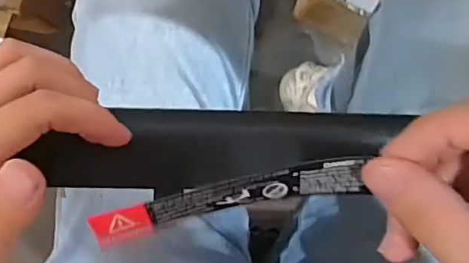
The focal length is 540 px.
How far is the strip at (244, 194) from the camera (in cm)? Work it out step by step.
Opposite edges: (89, 228), (362, 174)
Physical size ≈ 10.7 cm
Apparent size = √((362 - 89)² + (228 - 174)²) = 278 px
Distance from the camera = focal length · physical size / apparent size = 540 · 10.7 / 278 = 20.8 cm
